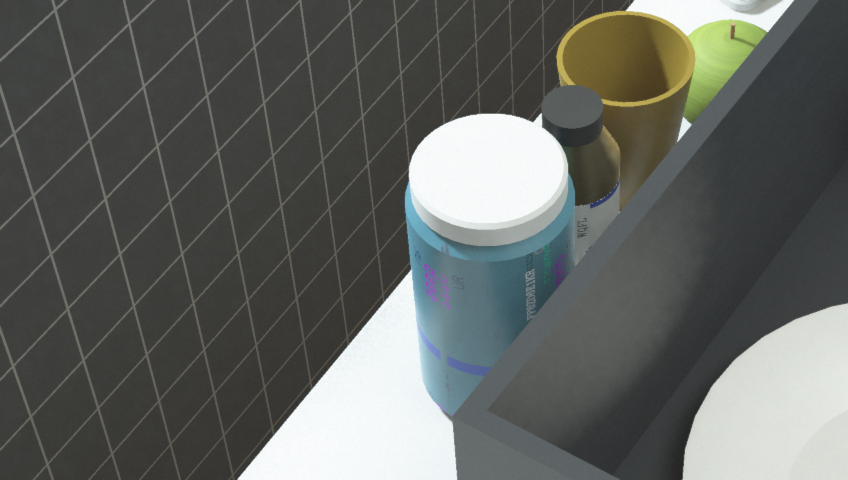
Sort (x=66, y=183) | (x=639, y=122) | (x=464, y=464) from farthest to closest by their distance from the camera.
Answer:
(x=66, y=183) → (x=639, y=122) → (x=464, y=464)

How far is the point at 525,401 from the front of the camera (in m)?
0.807

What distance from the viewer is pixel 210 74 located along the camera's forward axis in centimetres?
141.1

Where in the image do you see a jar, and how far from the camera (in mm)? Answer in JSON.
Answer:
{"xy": [484, 243], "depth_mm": 871}

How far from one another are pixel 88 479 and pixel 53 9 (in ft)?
1.363

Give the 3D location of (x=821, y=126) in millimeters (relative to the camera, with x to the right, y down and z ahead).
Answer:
(203, -58, 1009)

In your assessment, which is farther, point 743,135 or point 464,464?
point 743,135

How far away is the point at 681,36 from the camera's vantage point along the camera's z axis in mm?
1022

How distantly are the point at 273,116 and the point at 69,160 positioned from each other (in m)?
0.245

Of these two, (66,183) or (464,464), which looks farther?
(66,183)

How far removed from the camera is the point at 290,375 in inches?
67.48

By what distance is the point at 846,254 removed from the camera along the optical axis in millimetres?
1033

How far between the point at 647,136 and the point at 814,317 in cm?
12.5

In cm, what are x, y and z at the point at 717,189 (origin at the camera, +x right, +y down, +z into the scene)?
(13.5, -2.3, 90.6)

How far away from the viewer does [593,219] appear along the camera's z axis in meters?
0.990

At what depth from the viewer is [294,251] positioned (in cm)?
163.0

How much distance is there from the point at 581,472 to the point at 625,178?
0.317 meters

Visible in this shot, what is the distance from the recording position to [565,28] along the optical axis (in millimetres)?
1944
